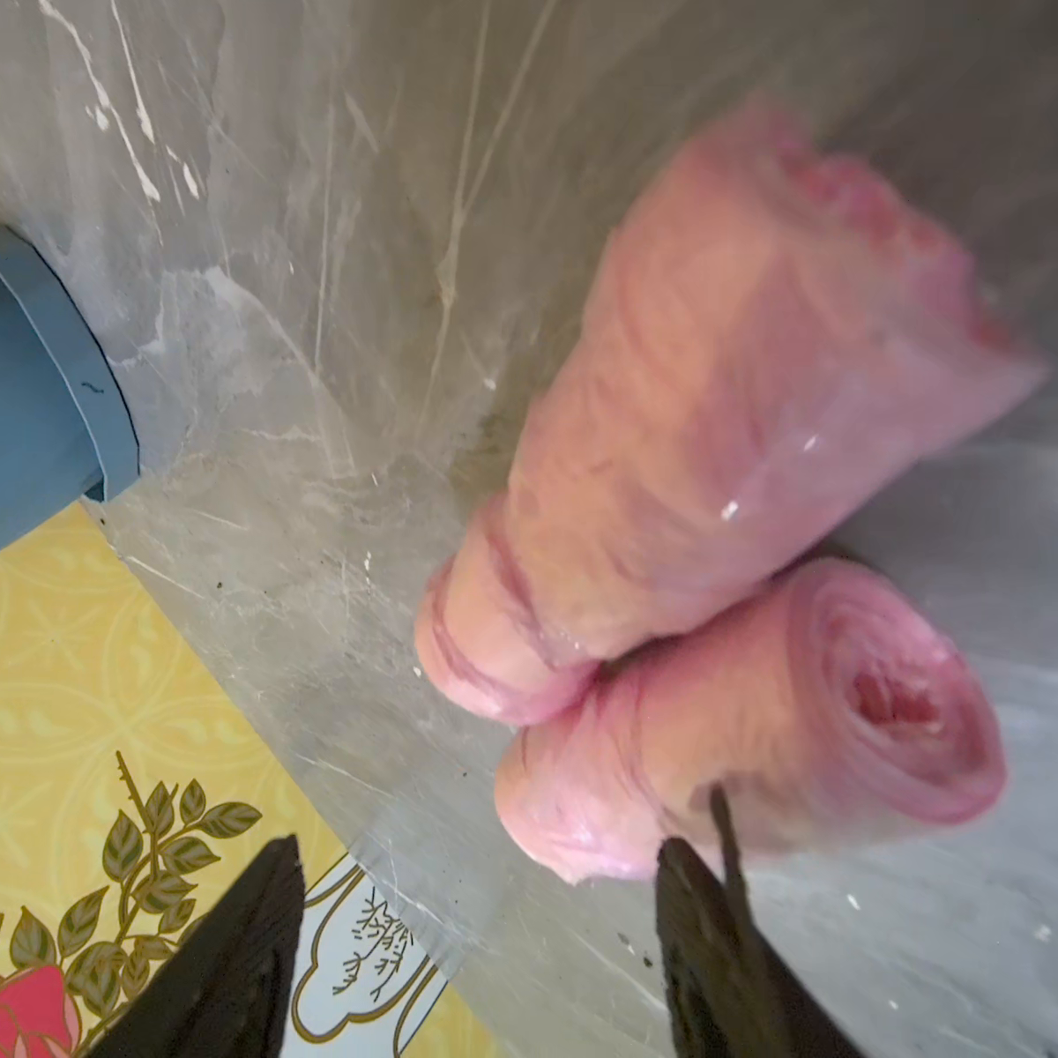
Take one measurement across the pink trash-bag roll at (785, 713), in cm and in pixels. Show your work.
Real size: about 9.4 cm
Edges: (496, 777), (973, 673)
Size in the image = sqrt((973 - 496)^2 + (777 - 673)^2) = 488 px
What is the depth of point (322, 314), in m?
0.156
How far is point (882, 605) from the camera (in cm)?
8.2
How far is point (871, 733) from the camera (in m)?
0.074
